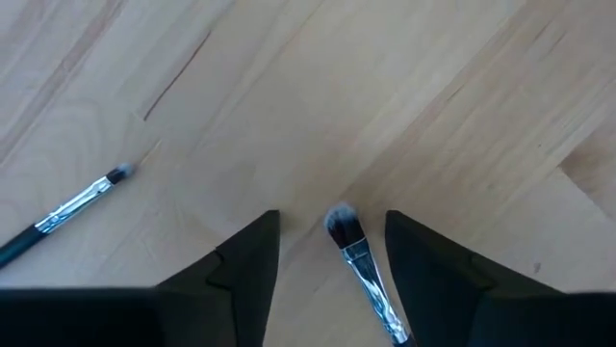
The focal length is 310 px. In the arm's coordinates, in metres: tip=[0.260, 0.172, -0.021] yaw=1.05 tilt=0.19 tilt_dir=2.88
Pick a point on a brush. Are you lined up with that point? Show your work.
Brush: at (343, 226)
Spot straight below the gripper: (336, 224)
Offset right in the image ≈ 0.003 m
Offset up in the image ≈ 0.001 m
Image right, in the arm's axes = (cos(yaw), sin(yaw)) = (cos(1.05), sin(1.05)) = (0.498, 0.867)
Image up, in the arm's axes = (-sin(yaw), cos(yaw)) = (-0.867, 0.498)
Move = offset right · image right + offset up · image up = 0.003 · (0.498, 0.867) + 0.001 · (-0.867, 0.498) = (0.001, 0.003) m
Goal = tip + move = (0.260, 0.172) + (0.001, 0.003) = (0.261, 0.175) m
Length of the move = √(0.001² + 0.003²) = 0.003 m
Lined up (within 0.02 m)? 0.003 < 0.02, so yes
